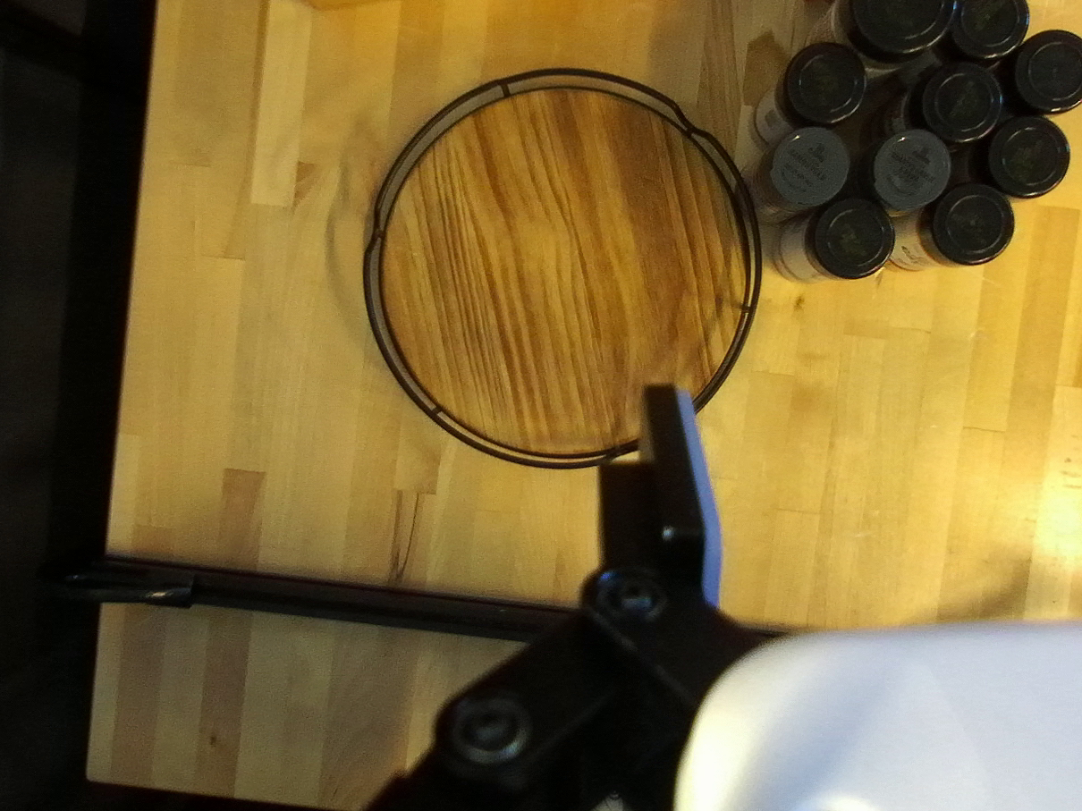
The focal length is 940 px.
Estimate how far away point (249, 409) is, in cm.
62.0
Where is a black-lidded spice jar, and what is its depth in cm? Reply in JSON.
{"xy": [838, 239], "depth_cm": 50.0}
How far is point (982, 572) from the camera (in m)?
0.616
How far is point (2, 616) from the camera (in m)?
0.738
